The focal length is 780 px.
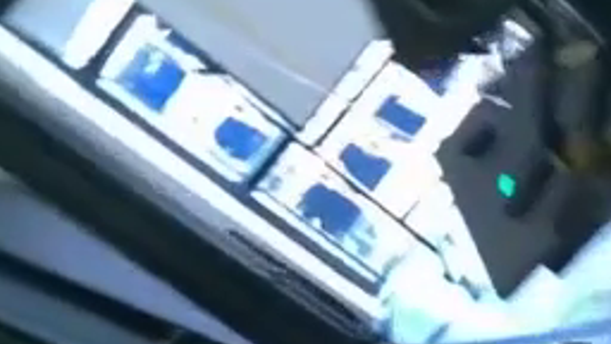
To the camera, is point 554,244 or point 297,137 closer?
point 554,244

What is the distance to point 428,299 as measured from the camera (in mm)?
3322

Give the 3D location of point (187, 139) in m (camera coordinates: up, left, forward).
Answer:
(0.133, 0.500, 3.514)

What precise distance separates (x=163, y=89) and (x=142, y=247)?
3077 millimetres

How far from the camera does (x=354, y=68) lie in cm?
327.3

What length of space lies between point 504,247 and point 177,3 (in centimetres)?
252.3

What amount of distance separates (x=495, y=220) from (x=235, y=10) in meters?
2.398

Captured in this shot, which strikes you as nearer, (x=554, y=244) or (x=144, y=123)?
(x=554, y=244)

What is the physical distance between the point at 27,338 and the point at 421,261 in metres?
1.757

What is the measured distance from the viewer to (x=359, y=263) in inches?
142.55

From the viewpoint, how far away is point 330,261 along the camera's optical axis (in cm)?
363.9

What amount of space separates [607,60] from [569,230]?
23.94 inches

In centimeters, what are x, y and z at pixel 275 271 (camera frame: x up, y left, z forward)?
(-5.7, 1.6, 44.3)

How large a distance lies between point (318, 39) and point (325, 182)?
64.1 cm

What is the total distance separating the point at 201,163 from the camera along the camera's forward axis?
3.558 metres

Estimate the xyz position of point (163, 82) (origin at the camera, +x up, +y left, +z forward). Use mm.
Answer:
(368, 581, 3422)

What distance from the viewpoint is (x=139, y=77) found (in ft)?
11.244

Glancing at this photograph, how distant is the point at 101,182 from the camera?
0.422 metres

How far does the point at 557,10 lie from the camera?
1.012 feet

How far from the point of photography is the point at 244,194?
3582mm
